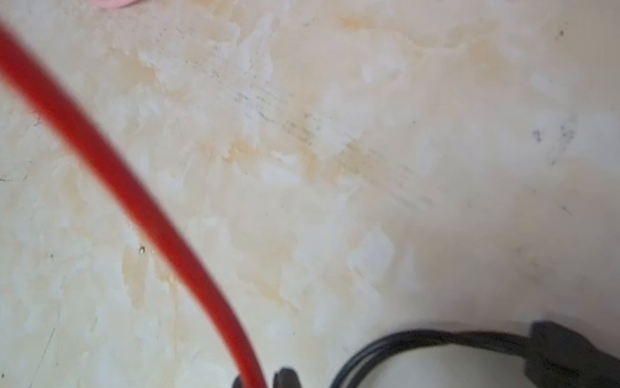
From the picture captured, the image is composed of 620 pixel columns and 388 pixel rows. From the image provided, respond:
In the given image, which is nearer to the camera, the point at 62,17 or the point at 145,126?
the point at 145,126

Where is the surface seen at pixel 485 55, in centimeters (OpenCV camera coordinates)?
(6.1, -4.7, 16.1)

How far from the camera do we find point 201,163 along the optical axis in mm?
203

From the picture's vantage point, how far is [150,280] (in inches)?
7.86

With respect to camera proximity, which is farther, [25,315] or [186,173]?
[25,315]

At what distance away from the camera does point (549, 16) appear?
155 mm

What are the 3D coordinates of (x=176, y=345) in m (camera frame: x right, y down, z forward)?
(-0.056, 0.057, 0.185)

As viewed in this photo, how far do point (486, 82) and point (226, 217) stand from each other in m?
0.112

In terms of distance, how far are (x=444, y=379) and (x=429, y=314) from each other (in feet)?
0.057

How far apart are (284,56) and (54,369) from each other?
6.96 inches

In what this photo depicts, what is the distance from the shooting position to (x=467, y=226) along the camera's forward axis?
0.494 feet

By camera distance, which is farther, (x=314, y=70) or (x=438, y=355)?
(x=314, y=70)

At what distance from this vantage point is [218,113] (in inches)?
8.14

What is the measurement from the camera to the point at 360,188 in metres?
0.169

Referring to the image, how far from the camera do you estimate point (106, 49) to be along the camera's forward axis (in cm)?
25.9

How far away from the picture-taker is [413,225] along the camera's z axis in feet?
0.518
